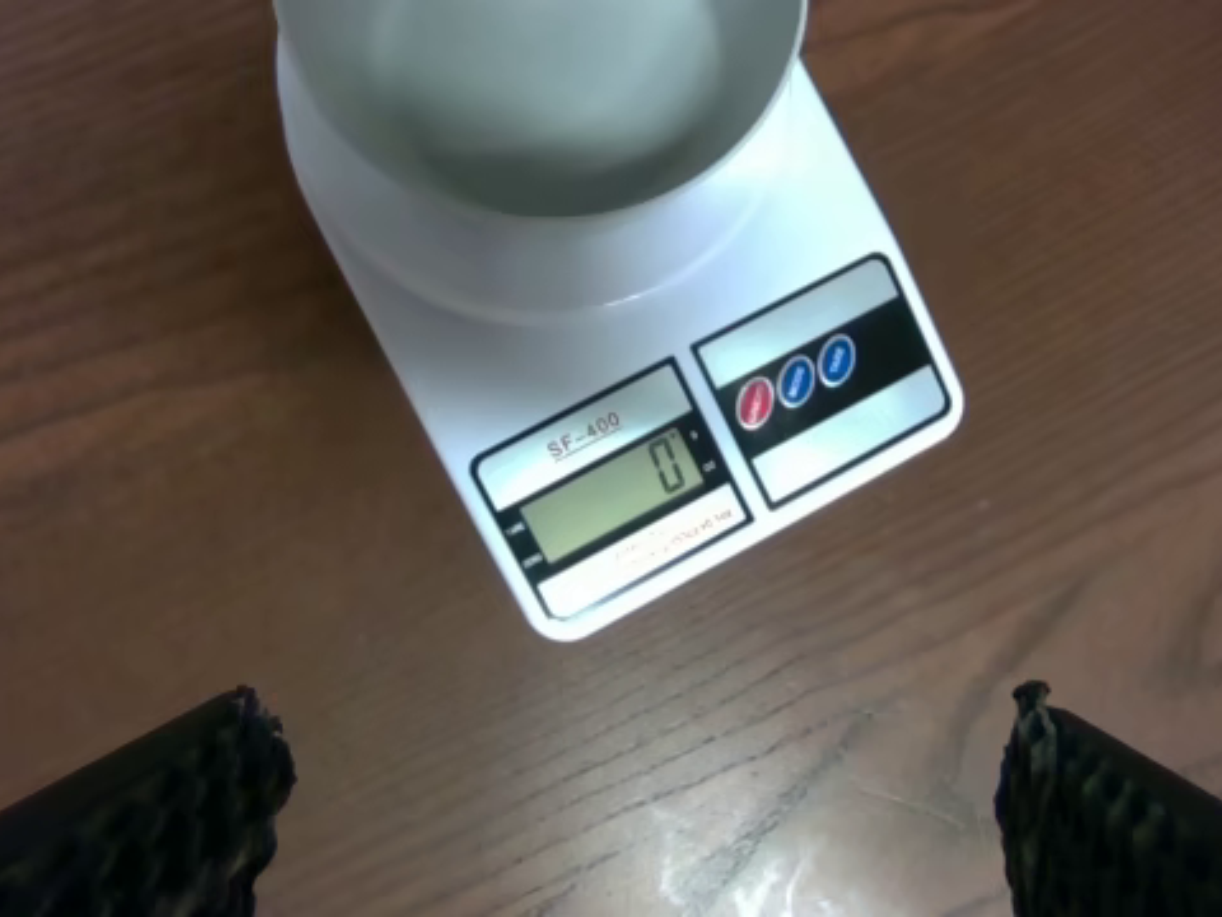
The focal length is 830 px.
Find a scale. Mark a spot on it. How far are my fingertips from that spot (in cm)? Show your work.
Where the fingertips would meet: at (642, 751), depth ≈ 9.5 cm
Scale: at (670, 360), depth ≈ 24.5 cm
Ahead = object depth - fingertip depth = 24.5 - 9.5 = 15.0 cm
Right of the fingertips ≈ 0.7 cm
Down from the fingertips ≈ -6.3 cm
Straight-line distance = √(ahead² + right² + down²) = √(15.0² + 0.7² + (-6.3)²) = 16.3 cm
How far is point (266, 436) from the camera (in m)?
0.252
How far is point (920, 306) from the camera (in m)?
0.257
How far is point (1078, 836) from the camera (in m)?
0.087
